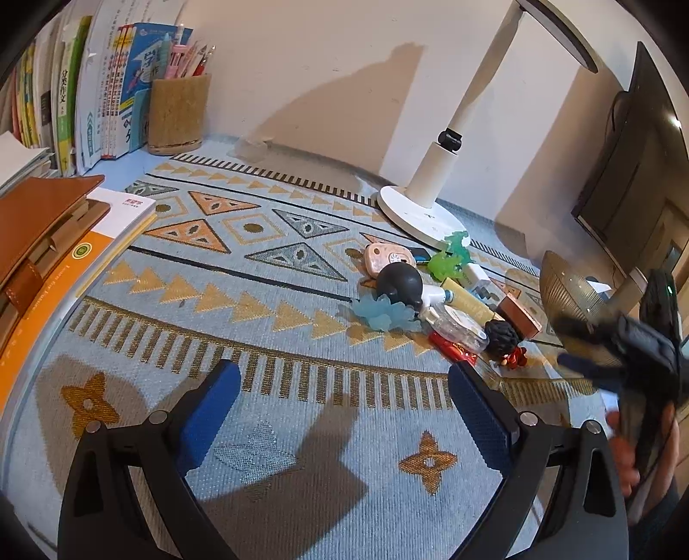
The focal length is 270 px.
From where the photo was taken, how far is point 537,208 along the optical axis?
0.450 meters

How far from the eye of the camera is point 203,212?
22.5cm

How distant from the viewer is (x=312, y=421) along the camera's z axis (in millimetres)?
130

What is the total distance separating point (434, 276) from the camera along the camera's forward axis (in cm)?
28.0

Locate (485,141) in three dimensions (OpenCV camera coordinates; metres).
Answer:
(0.260, -0.262, 0.372)

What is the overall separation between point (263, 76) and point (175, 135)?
164 mm

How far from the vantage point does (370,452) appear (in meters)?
0.127

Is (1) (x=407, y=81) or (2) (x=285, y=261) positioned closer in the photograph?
(2) (x=285, y=261)

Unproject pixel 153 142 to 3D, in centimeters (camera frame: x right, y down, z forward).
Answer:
(-27.7, -21.4, 27.3)

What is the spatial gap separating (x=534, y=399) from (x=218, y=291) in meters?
0.300

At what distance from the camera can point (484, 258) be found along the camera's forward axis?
1.259 ft

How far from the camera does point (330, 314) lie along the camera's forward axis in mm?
192

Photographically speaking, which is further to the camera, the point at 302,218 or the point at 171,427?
the point at 302,218

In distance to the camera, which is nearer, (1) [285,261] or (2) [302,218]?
(1) [285,261]

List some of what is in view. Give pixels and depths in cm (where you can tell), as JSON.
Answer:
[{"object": "green dinosaur", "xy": [450, 259], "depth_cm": 28.8}, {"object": "patterned blue mat", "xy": [267, 431], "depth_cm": 11.8}, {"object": "brown notebook", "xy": [39, 224]}, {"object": "clear bottle", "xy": [457, 323]}, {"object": "pink box", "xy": [519, 317], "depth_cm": 23.3}, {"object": "pale blue spiky toy", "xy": [381, 312], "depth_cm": 18.0}]

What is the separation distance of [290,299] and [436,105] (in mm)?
392

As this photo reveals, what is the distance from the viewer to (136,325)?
0.414 feet

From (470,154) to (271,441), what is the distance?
49.9cm
